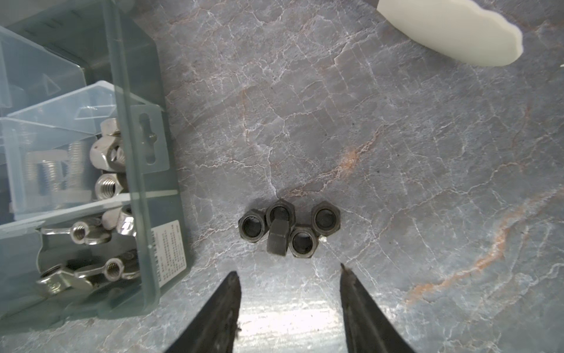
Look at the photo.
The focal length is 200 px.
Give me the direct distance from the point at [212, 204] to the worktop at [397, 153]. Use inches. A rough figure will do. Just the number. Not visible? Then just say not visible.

6

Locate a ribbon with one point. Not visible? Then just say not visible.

not visible

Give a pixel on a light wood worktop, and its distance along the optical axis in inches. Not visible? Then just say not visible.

not visible

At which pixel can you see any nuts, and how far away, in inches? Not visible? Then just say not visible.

[279, 238], 5 in

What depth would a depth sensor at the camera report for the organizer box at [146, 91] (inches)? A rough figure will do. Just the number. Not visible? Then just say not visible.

6

